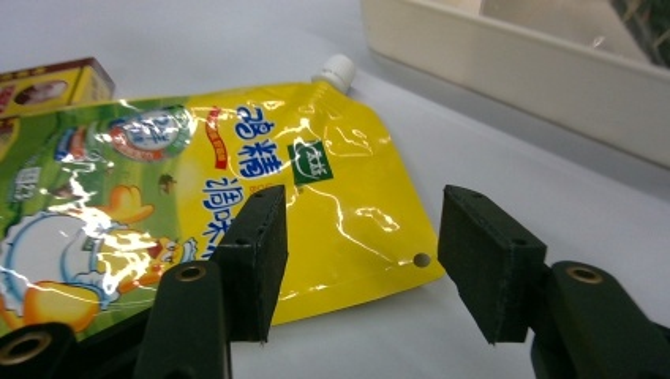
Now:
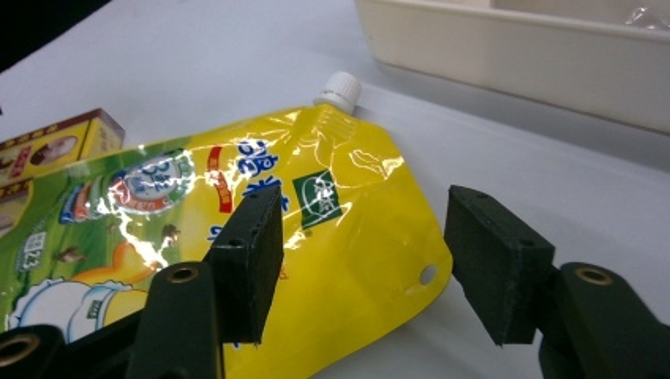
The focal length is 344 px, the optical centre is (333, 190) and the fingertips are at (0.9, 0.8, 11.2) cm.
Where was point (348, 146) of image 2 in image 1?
[340, 121]
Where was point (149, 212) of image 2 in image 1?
[147, 161]
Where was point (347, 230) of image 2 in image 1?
[337, 193]
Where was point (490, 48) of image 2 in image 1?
[474, 51]
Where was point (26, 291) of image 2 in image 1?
[18, 220]
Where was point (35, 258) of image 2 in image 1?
[29, 190]
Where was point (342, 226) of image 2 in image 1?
[332, 189]
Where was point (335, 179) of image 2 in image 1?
[327, 148]
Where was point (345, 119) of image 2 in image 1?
[339, 97]
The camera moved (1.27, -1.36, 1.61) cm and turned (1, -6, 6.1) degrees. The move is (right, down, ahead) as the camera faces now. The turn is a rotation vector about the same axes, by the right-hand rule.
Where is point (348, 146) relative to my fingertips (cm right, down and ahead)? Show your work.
Match in image 1: (340, 121)
Lens distortion: small
With the camera's turn undone = (340, 121) rotated by (-1, 6, -6.1) degrees = (369, 125)
Parallax in x = 369 - 348 = 21 px
Pixels from centre = 369 - 333 = 36 px
Depth = (focal length * move right - pixels from centre * move ahead) / parallax = (344 * 1.27 - 36 * 1.61) / 21 = (436.88 - 57.96) / 21 = 378.92 / 21 = 18.0 cm
Right of the camera = (x - centre x) * depth / focal length = (348 - 333) * 18.0 / 344 = 0.8 cm
Down from the camera = (y - centre y) * depth / focal length = (146 - 190) * 18.0 / 344 = -2.3 cm
Offset = (right, down, depth) - fingertips = (0.8, -2.3, 18.0) - (0.9, 0.8, 11.2) = (-0.1, -3.1, 6.8) cm
Is that point where the fingertips would close? no
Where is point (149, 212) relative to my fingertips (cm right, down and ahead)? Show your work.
Match in image 1: (147, 161)
Lens distortion: small
With the camera's turn undone = (147, 161) rotated by (-1, 6, -6.1) degrees = (190, 185)
Parallax in x = 190 - 149 = 41 px
Pixels from centre = 190 - 333 = -143 px
Depth = (focal length * move right - pixels from centre * move ahead) / parallax = (344 * 1.27 - (-143) * 1.61) / 41 = (436.88 - (-230.23)) / 41 = 667.11 / 41 = 16.3 cm
Right of the camera = (x - centre x) * depth / focal length = (149 - 333) * 16.3 / 344 = -8.7 cm
Down from the camera = (y - centre y) * depth / focal length = (212 - 190) * 16.3 / 344 = 1.0 cm
Offset = (right, down, depth) - fingertips = (-8.7, 1.0, 16.3) - (0.9, 0.8, 11.2) = (-9.6, 0.2, 5.1) cm
Is that point where the fingertips would close? no
